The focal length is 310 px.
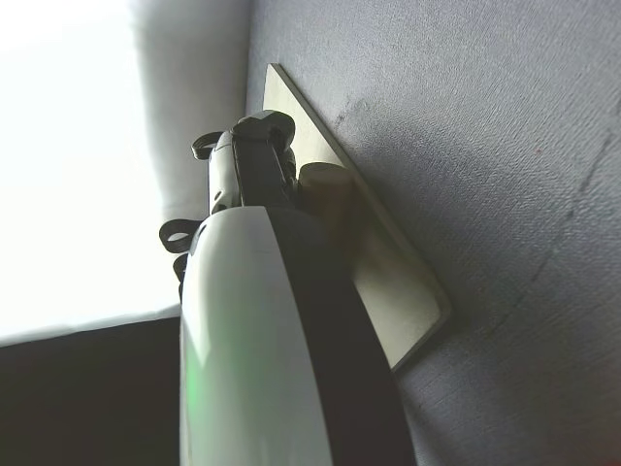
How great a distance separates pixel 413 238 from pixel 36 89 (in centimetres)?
37.6

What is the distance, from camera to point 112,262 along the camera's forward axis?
1.433 feet

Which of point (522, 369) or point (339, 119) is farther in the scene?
point (339, 119)

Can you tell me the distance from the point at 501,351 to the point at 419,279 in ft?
0.125

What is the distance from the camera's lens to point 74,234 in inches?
15.27

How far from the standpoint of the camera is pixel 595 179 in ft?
0.232

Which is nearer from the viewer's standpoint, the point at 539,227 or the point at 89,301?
the point at 539,227

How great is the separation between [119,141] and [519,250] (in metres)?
0.392

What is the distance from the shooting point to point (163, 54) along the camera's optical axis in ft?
0.939

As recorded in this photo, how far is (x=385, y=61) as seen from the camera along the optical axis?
5.07 inches

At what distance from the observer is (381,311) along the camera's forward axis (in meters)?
0.150

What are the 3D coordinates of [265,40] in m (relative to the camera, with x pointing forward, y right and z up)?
(0.254, -0.048, 0.185)

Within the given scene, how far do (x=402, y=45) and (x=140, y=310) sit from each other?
56.3cm

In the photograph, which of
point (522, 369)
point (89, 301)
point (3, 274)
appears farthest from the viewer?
point (89, 301)

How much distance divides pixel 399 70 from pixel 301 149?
95 mm

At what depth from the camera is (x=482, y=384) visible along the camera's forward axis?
0.109 m

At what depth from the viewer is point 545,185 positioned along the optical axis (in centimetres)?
8.1

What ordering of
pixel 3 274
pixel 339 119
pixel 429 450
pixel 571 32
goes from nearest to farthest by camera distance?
pixel 571 32 < pixel 429 450 < pixel 339 119 < pixel 3 274

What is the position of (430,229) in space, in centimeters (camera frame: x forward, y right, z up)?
(12.1, 4.3, 1.1)

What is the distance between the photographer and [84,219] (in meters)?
0.380

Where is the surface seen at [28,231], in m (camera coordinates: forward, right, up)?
(0.366, -0.367, 0.034)

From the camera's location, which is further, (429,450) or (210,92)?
(210,92)

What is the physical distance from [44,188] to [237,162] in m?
0.375
